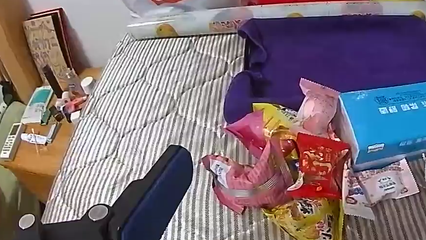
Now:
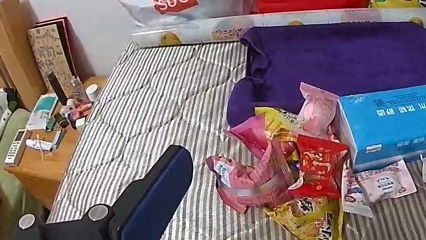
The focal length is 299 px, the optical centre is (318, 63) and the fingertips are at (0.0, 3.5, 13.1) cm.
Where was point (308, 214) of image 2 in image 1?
[308, 217]
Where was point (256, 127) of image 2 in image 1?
[254, 124]
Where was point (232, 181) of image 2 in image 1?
[229, 182]
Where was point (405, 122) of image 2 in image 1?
[408, 120]
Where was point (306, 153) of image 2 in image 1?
[306, 153]
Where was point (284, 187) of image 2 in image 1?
[283, 188]
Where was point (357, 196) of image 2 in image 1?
[358, 198]
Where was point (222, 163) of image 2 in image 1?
[219, 162]
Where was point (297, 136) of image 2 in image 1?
[297, 134]
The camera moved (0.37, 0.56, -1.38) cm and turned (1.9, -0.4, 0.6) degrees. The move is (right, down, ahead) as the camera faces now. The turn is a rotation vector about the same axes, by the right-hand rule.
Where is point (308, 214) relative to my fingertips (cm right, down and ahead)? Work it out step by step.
Same point in image 1: (308, 217)
Lens distortion: noticeable, but triangulation still works here
Without the rotation = (308, 217) rotated by (-1.9, 0.4, -0.6) degrees = (312, 230)
Parallax in y = 230 - 214 = 16 px
Pixels from centre = 230 - 63 = 167 px
Depth = (focal length × move down - pixels from centre × move ahead) / parallax = (299 × 0.56 - 167 × (-1.38)) / 16 = (167.44 - (-230.46)) / 16 = 397.9 / 16 = 24.9 cm
Right of the camera ≈ -0.9 cm
Down from the camera ≈ 13.8 cm
Offset = (right, down, depth) - fingertips = (-0.9, 13.8, 24.9) - (0.0, 3.5, 13.1) = (-0.9, 10.3, 11.8) cm
Between the fingers? no
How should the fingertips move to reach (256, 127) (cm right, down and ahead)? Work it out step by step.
Same point in image 1: (254, 124)
Lens distortion: small
Without the rotation = (254, 124) rotated by (-1.9, 0.4, -0.6) degrees = (256, 135)
Parallax in y = 135 - 127 = 8 px, too small to triangulate
Estimated depth ≈ 33.4 cm
Right of the camera ≈ -7.2 cm
Down from the camera ≈ 7.4 cm
Offset = (right, down, depth) - fingertips = (-7.2, 7.4, 33.4) - (0.0, 3.5, 13.1) = (-7.2, 3.9, 20.3) cm
Between the fingers? no
